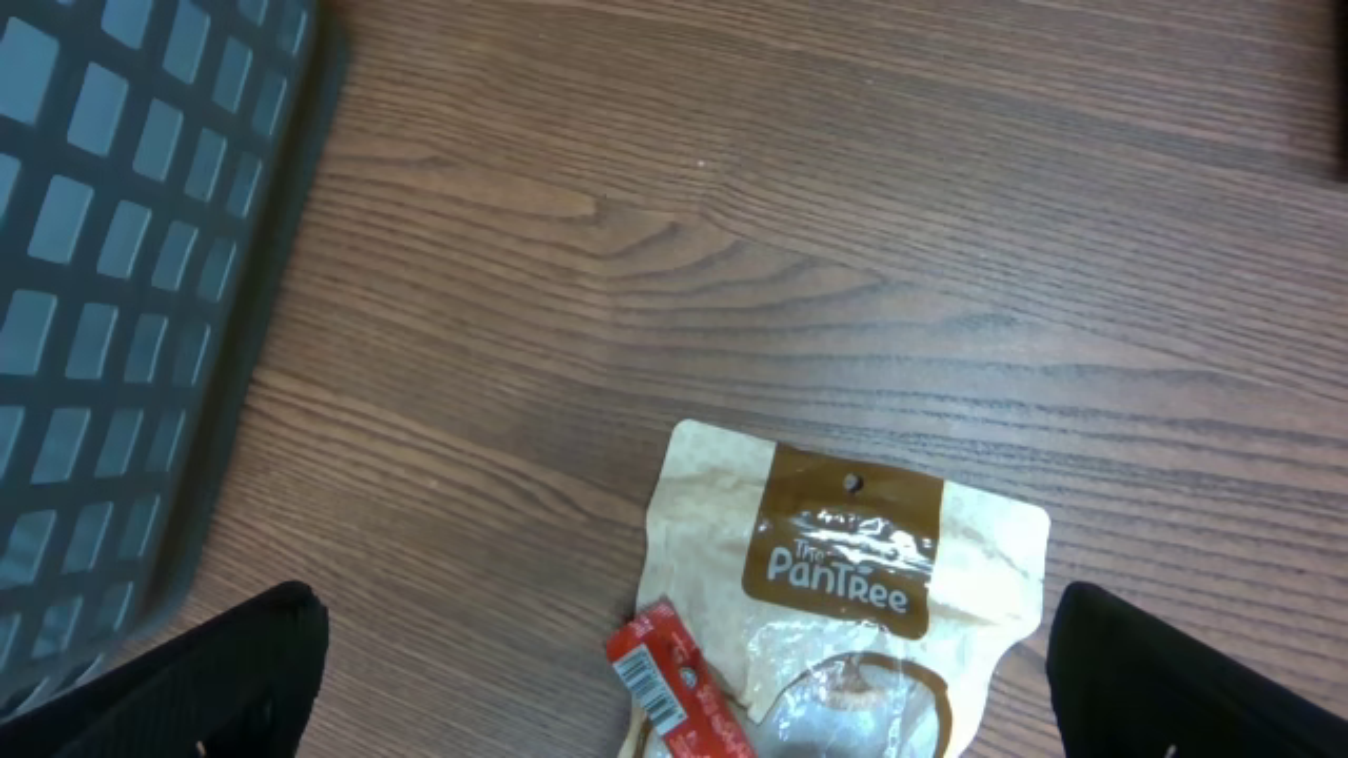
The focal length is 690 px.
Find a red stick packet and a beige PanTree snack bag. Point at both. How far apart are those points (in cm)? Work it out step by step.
Red stick packet: pixel (658, 662), depth ≈ 27.1 cm
Beige PanTree snack bag: pixel (845, 569), depth ≈ 26.8 cm
Gap in the image plane ≈ 8.3 cm
Depth gap = 27.1 − 26.8 = 0.3 cm
Straight-line distance = √(gap in the image plane² + depth gap²) = √(8.3² + 0.3²) = 8.3 cm
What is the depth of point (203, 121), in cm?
25.3
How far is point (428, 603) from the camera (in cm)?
30.8
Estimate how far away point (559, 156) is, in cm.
32.0
